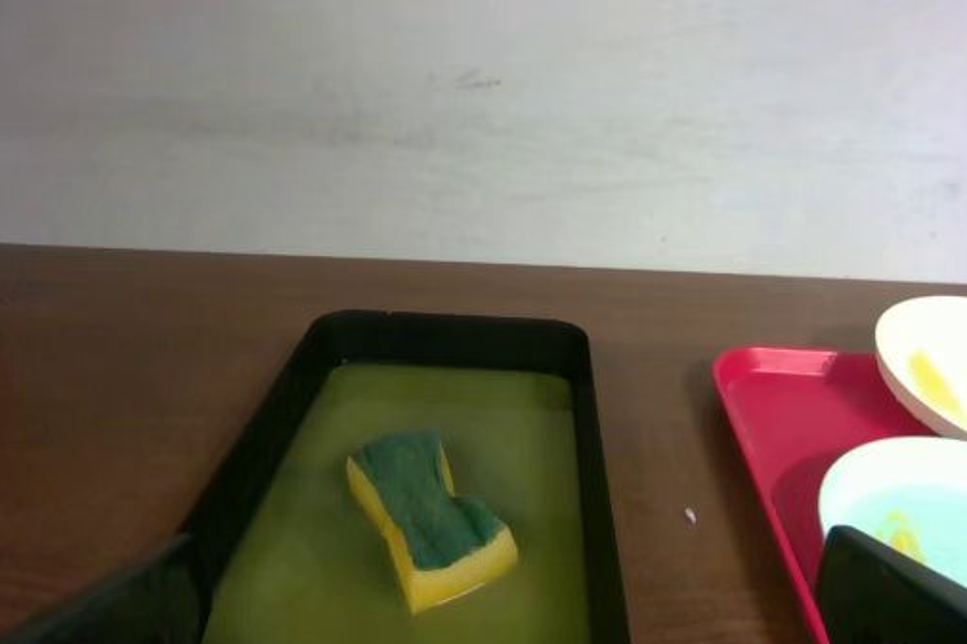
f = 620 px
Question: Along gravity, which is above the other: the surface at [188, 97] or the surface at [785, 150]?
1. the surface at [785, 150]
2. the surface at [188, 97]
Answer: 2

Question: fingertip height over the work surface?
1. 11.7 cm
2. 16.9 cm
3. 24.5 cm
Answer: 2

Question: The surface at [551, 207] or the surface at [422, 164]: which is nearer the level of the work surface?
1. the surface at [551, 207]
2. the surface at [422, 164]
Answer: 1

